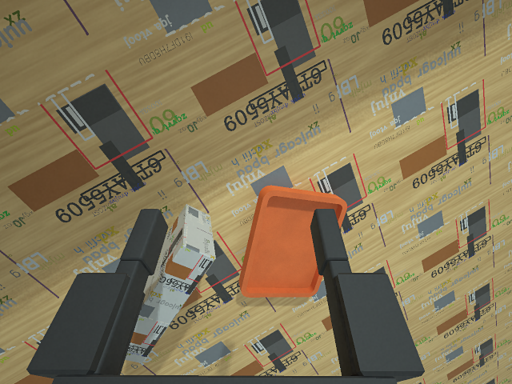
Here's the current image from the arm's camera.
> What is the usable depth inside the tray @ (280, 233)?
0.9 centimeters
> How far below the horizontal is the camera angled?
66°
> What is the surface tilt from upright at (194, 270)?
90°
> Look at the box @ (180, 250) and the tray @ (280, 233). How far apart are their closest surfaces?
4.4 centimeters
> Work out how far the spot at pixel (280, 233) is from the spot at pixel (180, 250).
12.2 centimeters
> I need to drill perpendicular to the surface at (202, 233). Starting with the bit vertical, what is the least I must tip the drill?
90°
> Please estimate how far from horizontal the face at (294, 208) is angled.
0°
